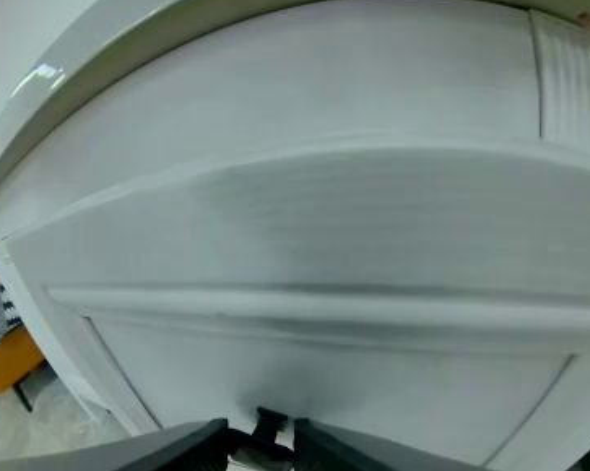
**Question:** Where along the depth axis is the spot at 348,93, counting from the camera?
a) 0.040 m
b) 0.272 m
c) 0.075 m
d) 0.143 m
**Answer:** d)

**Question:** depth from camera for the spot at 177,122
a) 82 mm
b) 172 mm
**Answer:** b)

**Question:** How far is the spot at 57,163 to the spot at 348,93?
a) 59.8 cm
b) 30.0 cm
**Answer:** b)

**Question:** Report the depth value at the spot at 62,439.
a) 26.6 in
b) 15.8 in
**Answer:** b)

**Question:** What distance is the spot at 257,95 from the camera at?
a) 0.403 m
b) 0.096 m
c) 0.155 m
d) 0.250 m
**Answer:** c)

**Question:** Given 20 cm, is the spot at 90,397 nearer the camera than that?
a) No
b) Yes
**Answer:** a)

